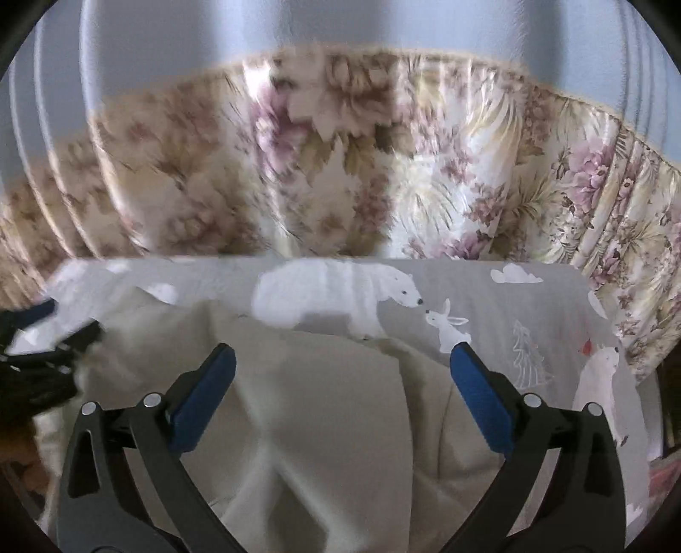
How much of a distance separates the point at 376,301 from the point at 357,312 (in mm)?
23

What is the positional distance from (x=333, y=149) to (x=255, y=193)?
0.152 meters

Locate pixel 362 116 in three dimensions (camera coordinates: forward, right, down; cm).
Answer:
(31.0, 3.0, -21.1)

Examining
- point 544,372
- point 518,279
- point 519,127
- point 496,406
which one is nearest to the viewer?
point 496,406

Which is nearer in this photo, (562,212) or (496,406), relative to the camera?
(496,406)

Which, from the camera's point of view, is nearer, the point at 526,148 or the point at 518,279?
the point at 518,279

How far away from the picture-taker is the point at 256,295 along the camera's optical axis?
0.274 metres

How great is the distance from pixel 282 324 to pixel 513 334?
23.0 centimetres

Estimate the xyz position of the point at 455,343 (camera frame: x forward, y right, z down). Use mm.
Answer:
(217, 104, 64)

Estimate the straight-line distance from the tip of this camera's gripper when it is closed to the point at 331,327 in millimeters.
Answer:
113

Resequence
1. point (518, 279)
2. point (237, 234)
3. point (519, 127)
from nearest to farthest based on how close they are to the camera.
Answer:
point (519, 127) → point (518, 279) → point (237, 234)

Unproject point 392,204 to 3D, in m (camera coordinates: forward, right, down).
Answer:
(0.404, 0.082, -0.109)

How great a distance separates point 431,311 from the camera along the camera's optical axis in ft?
0.812

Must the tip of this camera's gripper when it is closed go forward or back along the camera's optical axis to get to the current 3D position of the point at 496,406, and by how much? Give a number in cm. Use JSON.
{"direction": "back", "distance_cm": 6.2}

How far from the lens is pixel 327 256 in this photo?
0.420 m

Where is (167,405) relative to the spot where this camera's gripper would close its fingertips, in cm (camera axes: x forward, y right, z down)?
(-6.7, -5.6, 0.6)

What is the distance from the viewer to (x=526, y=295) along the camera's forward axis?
0.250m

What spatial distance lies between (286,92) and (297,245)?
0.220 metres

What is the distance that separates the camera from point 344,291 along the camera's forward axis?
0.274 meters

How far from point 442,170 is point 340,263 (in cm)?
18.5

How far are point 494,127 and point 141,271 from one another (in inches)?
20.09

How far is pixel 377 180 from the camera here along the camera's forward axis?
38.6cm

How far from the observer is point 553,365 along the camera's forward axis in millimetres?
182

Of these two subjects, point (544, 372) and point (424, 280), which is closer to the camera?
point (544, 372)

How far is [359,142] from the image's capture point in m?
0.333

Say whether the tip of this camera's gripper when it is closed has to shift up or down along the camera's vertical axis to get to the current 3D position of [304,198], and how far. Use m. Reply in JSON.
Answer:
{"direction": "up", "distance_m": 0.134}

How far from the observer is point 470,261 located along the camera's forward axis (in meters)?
0.300
